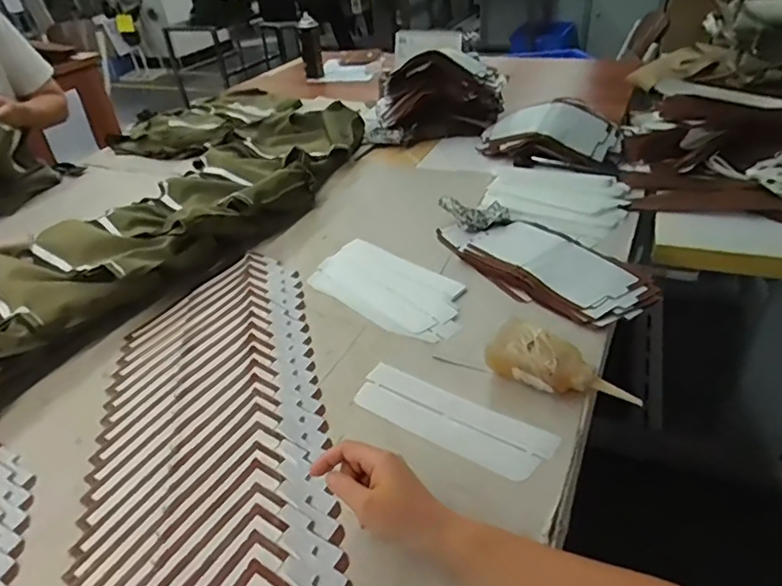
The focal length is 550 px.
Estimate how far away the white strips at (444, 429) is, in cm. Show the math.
Endpoints: (364, 382), (548, 459)
Physical size ≈ 21.5 cm
Size in the image = sqrt((548 - 364)^2 + (459 - 382)^2) = 199 px
Depth = focal length * physical size / size in the image = 550 * 21.5 / 199 = 59.4 cm
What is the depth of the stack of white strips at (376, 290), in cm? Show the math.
Endpoints: (317, 267), (458, 328)
Physical size ≈ 22.5 cm
Size in the image = sqrt((458 - 317)^2 + (328 - 267)^2) = 154 px
Depth = focal length * physical size / size in the image = 550 * 22.5 / 154 = 80.4 cm
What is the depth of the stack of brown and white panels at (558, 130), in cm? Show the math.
Endpoints: (481, 134), (621, 148)
Physical size ≈ 28.1 cm
Size in the image = sqrt((621 - 481)^2 + (148 - 134)^2) = 141 px
Depth = focal length * physical size / size in the image = 550 * 28.1 / 141 = 109.6 cm
